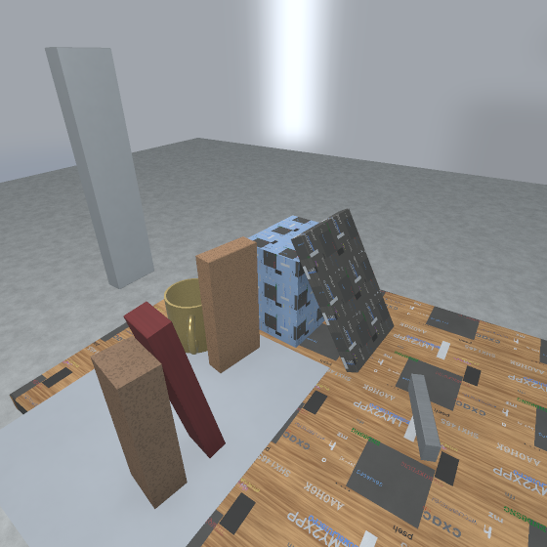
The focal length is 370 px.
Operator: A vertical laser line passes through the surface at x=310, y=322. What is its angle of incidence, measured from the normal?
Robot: about 90°
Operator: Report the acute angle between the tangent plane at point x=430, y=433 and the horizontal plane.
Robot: about 0°
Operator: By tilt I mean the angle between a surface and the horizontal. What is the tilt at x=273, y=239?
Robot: about 0°
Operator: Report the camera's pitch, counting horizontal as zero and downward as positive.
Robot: about 30°
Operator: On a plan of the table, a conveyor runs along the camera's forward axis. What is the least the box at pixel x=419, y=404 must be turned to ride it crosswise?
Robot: about 80°
